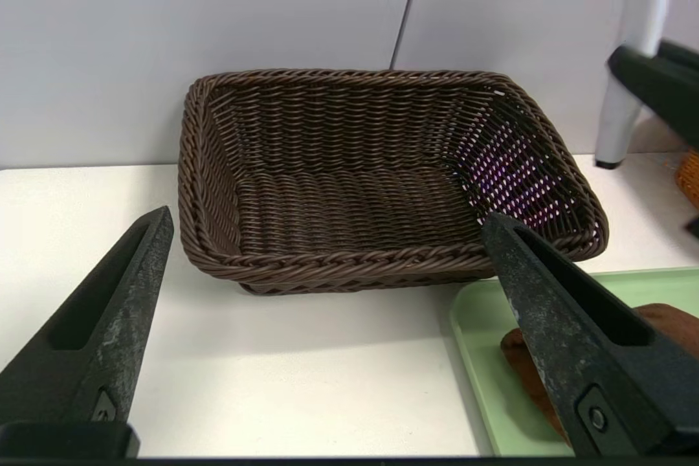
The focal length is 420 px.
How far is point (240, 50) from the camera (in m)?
0.342
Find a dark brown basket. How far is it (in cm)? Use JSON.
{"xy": [350, 167], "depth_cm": 42.4}
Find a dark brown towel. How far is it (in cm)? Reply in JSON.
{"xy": [678, 324], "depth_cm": 28.2}
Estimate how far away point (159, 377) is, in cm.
30.5
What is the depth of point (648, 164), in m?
0.480
